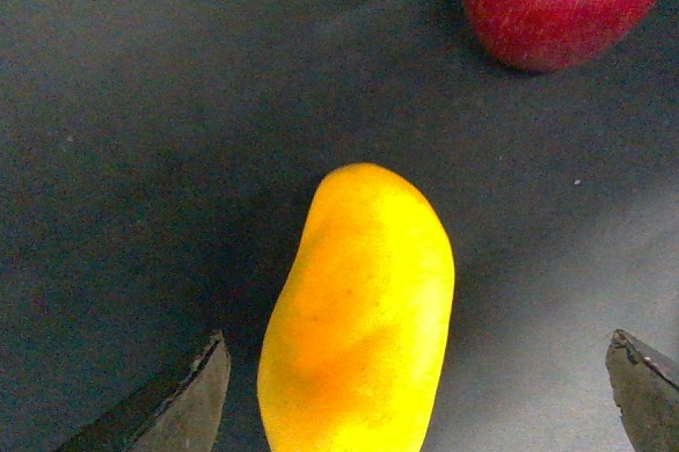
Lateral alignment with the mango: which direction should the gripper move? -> Left.
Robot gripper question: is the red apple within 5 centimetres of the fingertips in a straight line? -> Nope.
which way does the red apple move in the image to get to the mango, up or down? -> Down.
